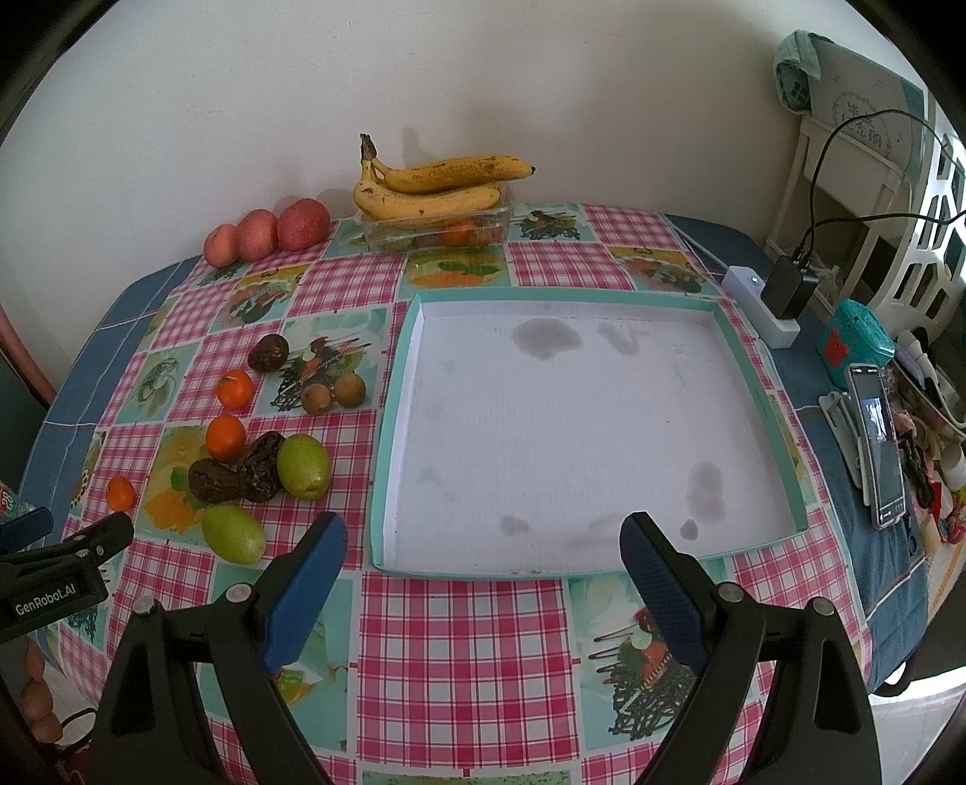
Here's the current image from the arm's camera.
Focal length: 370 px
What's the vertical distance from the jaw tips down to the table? approx. 0.098 m
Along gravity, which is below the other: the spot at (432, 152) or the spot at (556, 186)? the spot at (556, 186)
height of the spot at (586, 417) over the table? approx. 0.000 m
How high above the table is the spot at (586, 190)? approx. 0.023 m
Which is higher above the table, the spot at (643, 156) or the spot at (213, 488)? the spot at (643, 156)
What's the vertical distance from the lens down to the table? approx. 0.225 m
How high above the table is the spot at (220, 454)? approx. 0.021 m
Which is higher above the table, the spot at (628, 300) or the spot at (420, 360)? the spot at (628, 300)
